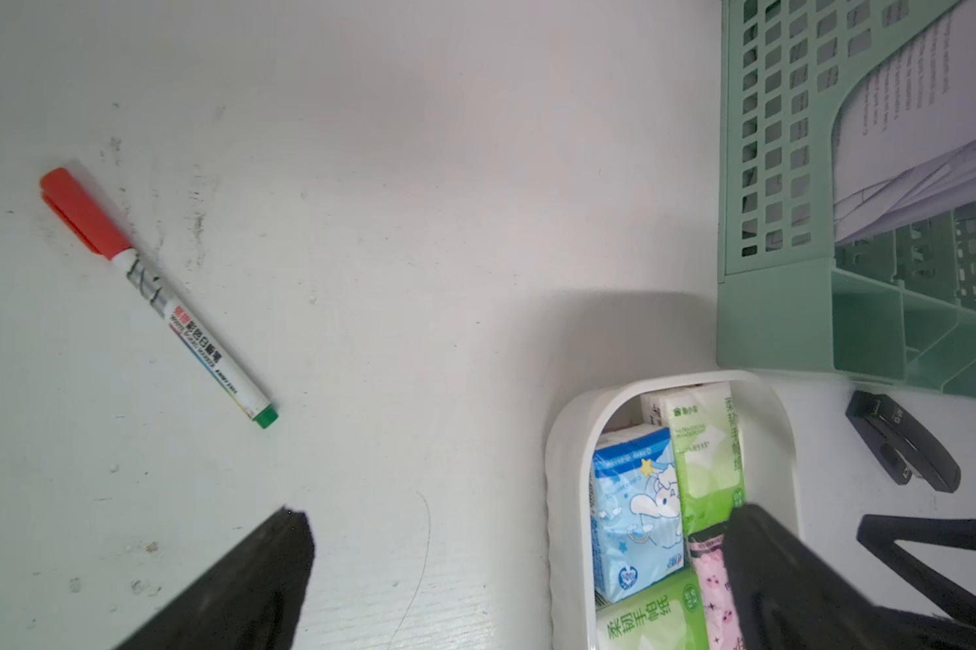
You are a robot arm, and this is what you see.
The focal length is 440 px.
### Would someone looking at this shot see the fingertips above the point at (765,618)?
Yes.

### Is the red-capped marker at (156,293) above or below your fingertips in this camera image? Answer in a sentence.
The red-capped marker at (156,293) appears above the fingertips in the camera image.

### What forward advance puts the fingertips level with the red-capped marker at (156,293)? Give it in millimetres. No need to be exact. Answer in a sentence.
I'd say 120 mm.

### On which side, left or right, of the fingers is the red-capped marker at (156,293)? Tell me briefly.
left

